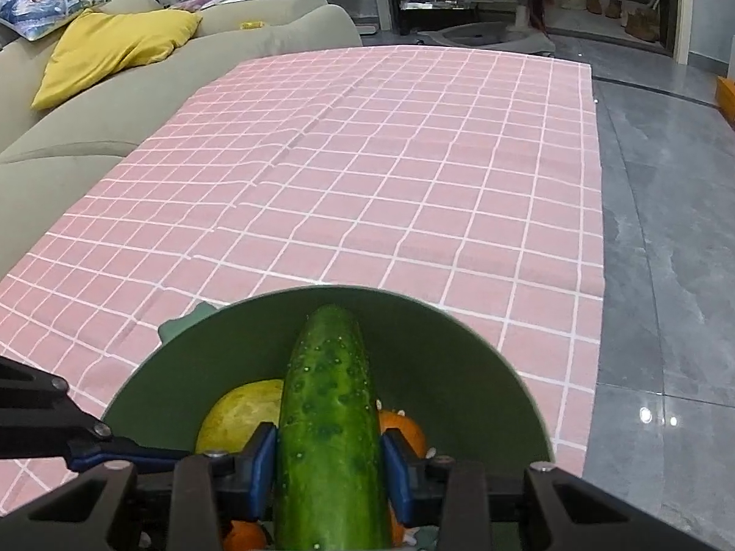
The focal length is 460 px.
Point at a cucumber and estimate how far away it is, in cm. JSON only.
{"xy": [329, 496], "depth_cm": 10.8}
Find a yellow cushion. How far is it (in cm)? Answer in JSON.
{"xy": [98, 44], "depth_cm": 101.9}
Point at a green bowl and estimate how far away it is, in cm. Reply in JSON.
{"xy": [434, 370], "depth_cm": 21.2}
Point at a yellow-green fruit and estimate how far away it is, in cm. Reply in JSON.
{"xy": [234, 417], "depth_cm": 20.9}
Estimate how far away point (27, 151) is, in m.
0.811
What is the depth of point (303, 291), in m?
0.224
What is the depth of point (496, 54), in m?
0.651
